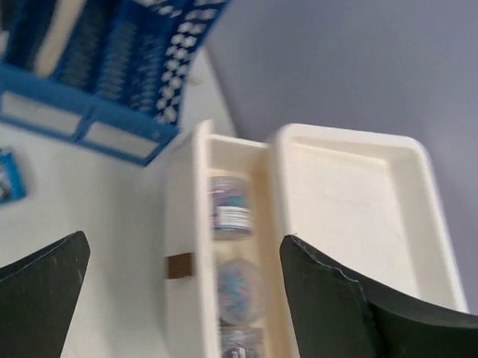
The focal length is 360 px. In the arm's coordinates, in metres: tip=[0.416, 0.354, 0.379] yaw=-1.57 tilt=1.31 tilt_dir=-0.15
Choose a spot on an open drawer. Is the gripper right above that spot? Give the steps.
Open drawer: at (185, 345)
Where the gripper would land: (54, 311)
Gap right in the picture ≈ 0.088 m
Gap up in the picture ≈ -0.039 m
Picture right, in the arm's axes = (cos(yaw), sin(yaw)) = (cos(-1.57), sin(-1.57)) = (0.001, -1.000)
Picture up, in the arm's axes = (-sin(yaw), cos(yaw)) = (1.000, 0.001)
Move = gap right × picture right + gap up × picture up = 0.088 × (0.001, -1.000) + (-0.039) × (1.000, 0.001) = (-0.039, -0.088) m
New position = tip + move = (0.416, 0.354) + (-0.039, -0.088) = (0.377, 0.266) m
Length of the move = √((-0.039)² + (-0.088)²) = 0.096 m
Lined up (within 0.02 m)? 0.096 ≥ 0.02, so no
